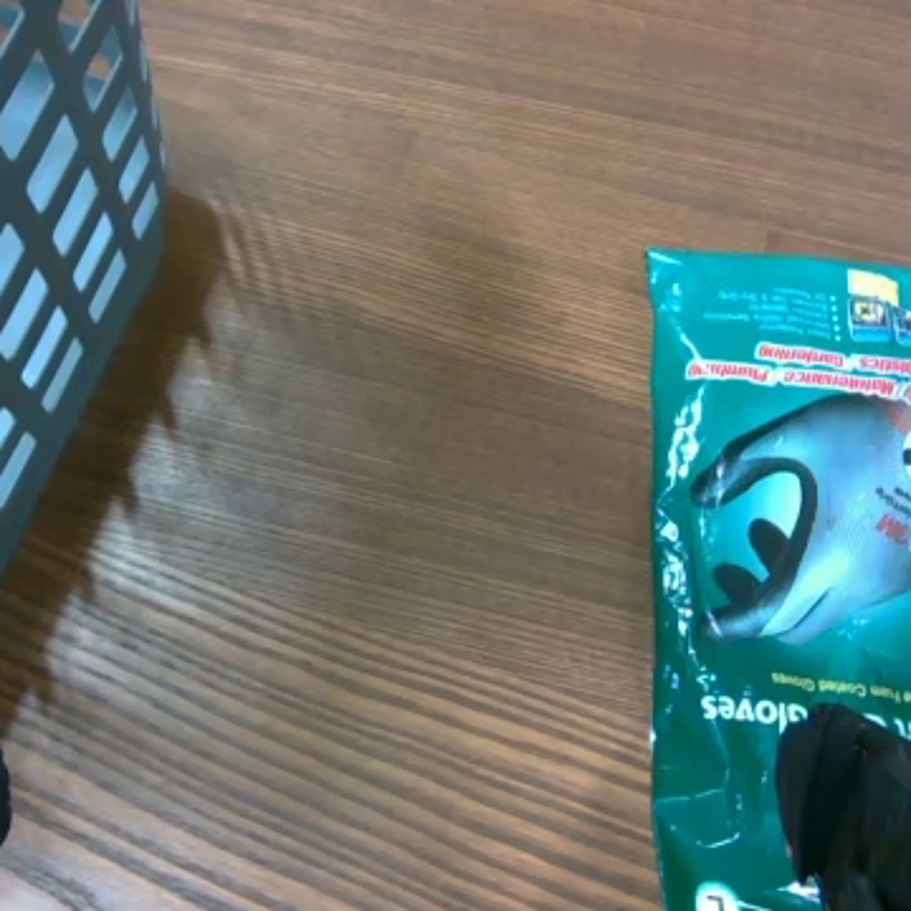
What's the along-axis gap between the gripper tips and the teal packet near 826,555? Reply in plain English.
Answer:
To be level with the teal packet near 826,555, the gripper must still advance 181 mm.
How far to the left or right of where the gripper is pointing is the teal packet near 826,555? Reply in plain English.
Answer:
Lining my fingers up with the teal packet near 826,555 takes a sideways move of 153 mm to the right.
